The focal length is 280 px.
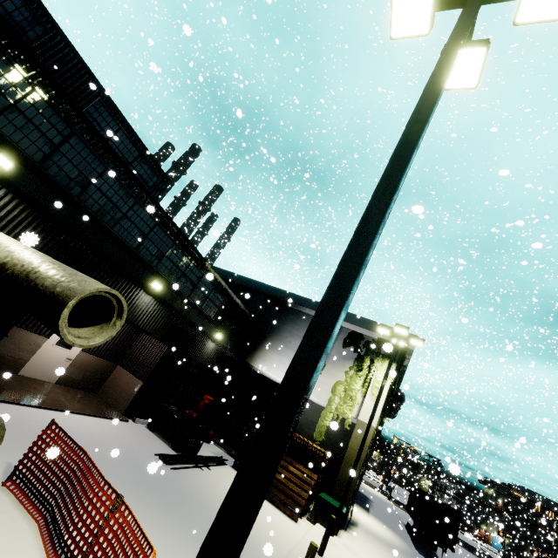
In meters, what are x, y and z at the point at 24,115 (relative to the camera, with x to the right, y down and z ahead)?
(-6.57, -4.22, 7.21)

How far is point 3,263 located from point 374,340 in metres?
17.7

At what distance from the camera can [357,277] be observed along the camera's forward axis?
7.16 ft

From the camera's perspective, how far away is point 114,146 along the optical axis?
1199 cm

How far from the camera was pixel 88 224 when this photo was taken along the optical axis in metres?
9.05

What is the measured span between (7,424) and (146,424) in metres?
6.74

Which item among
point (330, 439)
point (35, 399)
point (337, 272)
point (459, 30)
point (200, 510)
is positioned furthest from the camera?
point (330, 439)

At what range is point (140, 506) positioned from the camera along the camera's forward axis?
22.6ft

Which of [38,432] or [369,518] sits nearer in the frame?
[38,432]

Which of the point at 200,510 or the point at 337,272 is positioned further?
the point at 200,510

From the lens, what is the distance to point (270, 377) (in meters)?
21.1

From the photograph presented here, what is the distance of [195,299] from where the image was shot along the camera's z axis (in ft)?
47.5

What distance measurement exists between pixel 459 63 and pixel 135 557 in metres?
9.16

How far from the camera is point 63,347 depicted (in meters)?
11.4

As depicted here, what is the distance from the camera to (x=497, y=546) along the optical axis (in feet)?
217

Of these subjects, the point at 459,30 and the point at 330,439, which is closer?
the point at 459,30

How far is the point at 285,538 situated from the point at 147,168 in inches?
639

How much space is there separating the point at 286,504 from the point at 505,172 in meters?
15.7

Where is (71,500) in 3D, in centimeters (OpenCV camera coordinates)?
(-353, 375, 474)

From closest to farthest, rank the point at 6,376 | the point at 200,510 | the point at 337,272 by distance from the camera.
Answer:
the point at 337,272 → the point at 6,376 → the point at 200,510

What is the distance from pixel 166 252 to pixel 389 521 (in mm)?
27356

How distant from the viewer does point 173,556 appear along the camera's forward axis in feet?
19.2

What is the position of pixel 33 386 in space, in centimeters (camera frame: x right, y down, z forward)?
(-883, 387, 1004)
